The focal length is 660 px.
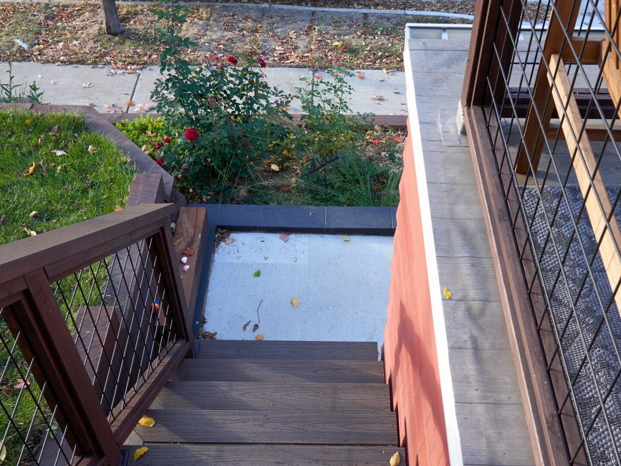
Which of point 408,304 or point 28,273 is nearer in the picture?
point 28,273

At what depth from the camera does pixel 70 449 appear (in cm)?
266

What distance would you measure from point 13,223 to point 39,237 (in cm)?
283

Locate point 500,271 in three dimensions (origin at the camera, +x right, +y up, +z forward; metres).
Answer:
(0.63, -0.13, 2.19)

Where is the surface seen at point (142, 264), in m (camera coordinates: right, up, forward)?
(-0.86, -0.16, 3.42)

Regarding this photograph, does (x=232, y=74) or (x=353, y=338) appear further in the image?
(x=232, y=74)

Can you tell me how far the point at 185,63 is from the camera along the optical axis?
18.2 ft

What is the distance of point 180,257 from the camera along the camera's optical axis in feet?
15.7

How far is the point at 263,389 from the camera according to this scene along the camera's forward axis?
3.37 metres

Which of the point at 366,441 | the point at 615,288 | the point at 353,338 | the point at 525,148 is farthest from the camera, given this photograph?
the point at 353,338

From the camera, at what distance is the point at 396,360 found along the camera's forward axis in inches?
140

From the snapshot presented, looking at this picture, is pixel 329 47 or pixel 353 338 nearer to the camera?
pixel 353 338

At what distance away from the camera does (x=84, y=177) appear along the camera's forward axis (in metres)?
5.03

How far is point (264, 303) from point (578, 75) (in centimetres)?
257

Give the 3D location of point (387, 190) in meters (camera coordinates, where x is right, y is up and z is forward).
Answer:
(0.64, 0.35, 5.53)

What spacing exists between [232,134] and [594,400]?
13.1 ft

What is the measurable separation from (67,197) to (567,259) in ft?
11.7

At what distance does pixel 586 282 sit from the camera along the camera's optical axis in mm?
2420

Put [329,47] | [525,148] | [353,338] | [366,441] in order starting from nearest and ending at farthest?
[525,148] < [366,441] < [353,338] < [329,47]

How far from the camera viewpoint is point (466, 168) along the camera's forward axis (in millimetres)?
2828

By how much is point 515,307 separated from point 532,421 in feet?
1.23

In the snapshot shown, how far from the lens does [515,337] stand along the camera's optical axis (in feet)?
6.48

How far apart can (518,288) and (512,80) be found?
1.61 metres
